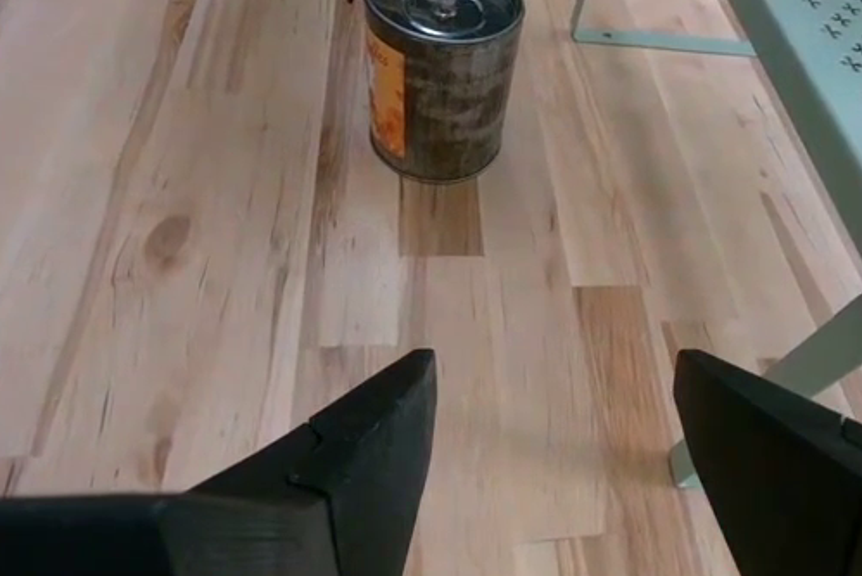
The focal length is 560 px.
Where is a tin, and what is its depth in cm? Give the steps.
Location: (443, 6)
Edge pixels: (368, 72), (512, 72)
Apparent size = 512 - 368 = 144 px
True size ≈ 6.9 cm
Depth = focal length · true size / apparent size = 560 · 6.9 / 144 = 26.8 cm
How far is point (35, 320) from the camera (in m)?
0.23
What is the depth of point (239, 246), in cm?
27.0
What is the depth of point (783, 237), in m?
0.33
